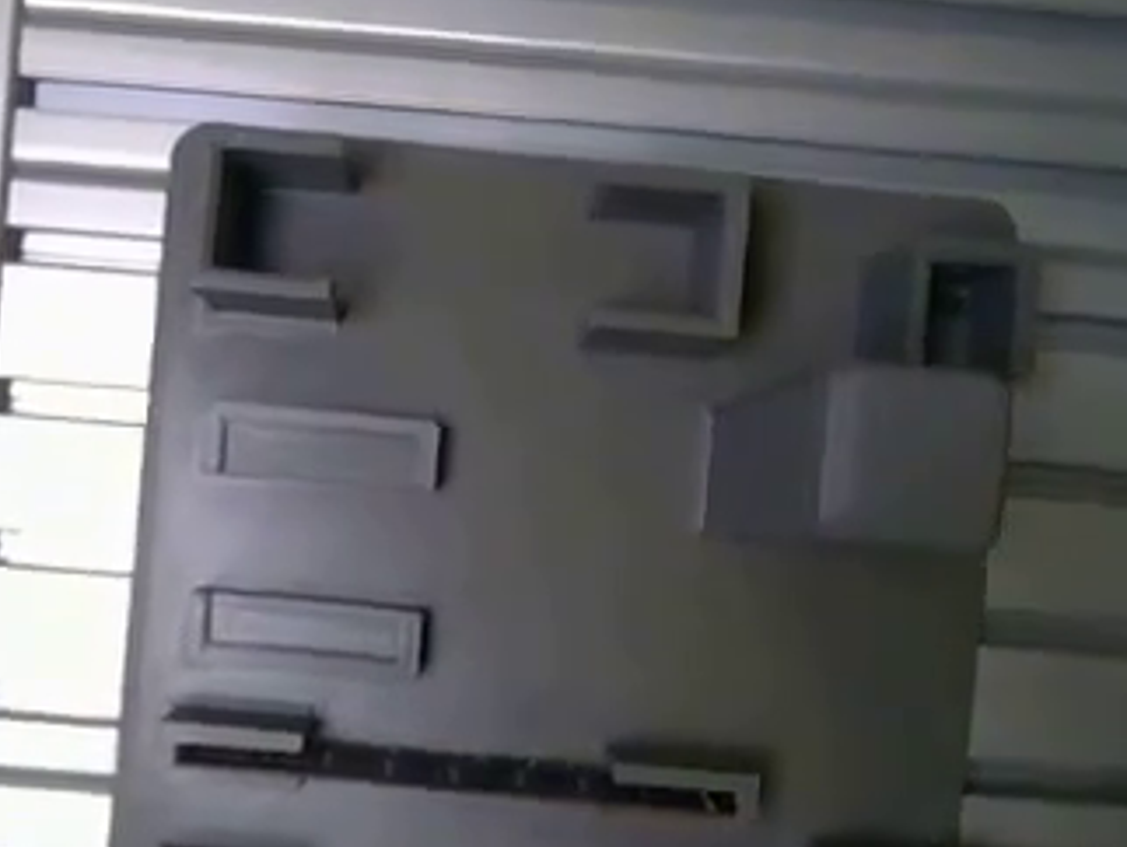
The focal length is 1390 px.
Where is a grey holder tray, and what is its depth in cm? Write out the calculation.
Pixel: (572, 512)
Opposite edges: (141, 528), (981, 608)
Apparent span = √((981 − 141)² + (608 − 528)²) = 844 px
True span ≈ 21.5 cm
Depth = focal length × true span / apparent span = 1390 × 21.5 / 844 = 35.4 cm
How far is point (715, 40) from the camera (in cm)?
35.7
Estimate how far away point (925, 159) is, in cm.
35.7
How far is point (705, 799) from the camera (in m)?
0.339
